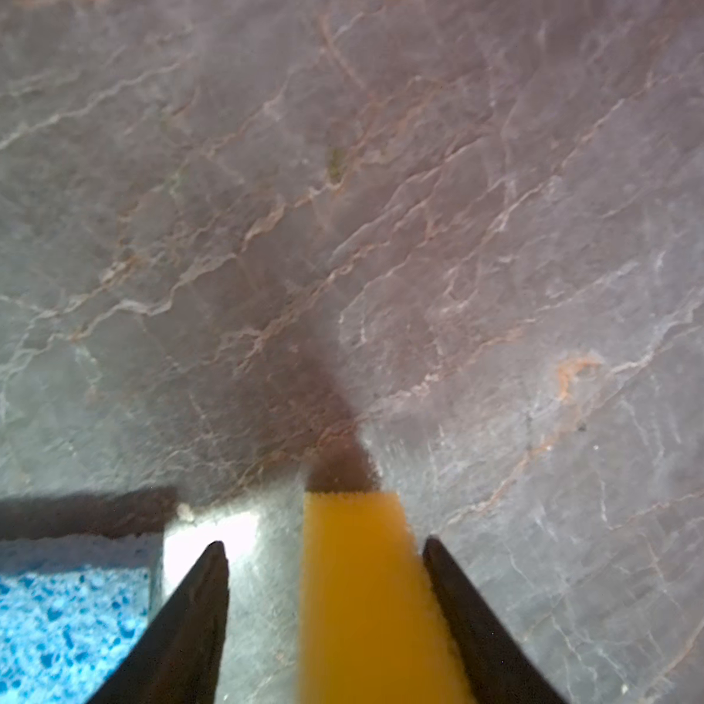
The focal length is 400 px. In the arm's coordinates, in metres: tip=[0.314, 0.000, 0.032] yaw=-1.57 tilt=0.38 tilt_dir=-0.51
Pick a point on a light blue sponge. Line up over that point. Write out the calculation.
Light blue sponge: pixel (14, 619)
Spot straight below the gripper: (297, 510)
Error right in the picture: about -0.069 m
Error up in the picture: about -0.010 m
Picture right, in the arm's axes = (cos(yaw), sin(yaw)) = (cos(-1.57), sin(-1.57)) = (0.001, -1.000)
Picture up, in the arm's axes = (-sin(yaw), cos(yaw)) = (1.000, 0.001)
Move = error right * picture right + error up * picture up = -0.069 * (0.001, -1.000) + (-0.010) * (1.000, 0.001) = (-0.010, 0.069) m
Target = tip + move = (0.314, 0.000) + (-0.010, 0.069) = (0.304, 0.069) m
Length of the move = sqrt((-0.010)^2 + 0.069^2) = 0.070 m
Lined up to begin with (within 0.02 m)? 0.070 >= 0.02, so no
